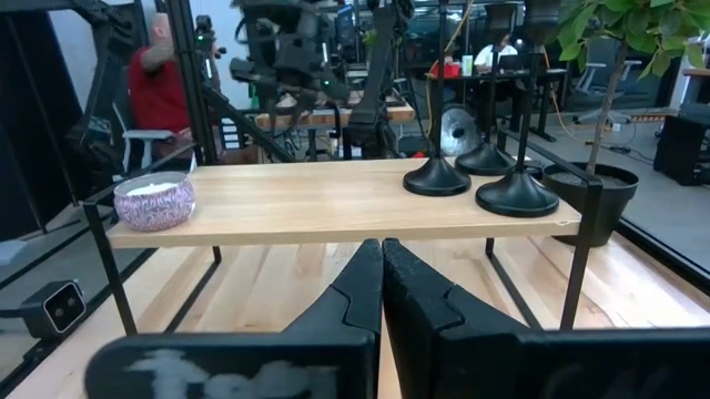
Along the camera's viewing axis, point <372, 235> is 29 centimeters out.
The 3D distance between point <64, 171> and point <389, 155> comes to 295 centimeters.
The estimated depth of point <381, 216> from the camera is 31 centimeters.
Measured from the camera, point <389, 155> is 76 centimeters away.
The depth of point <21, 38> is 229 centimeters.
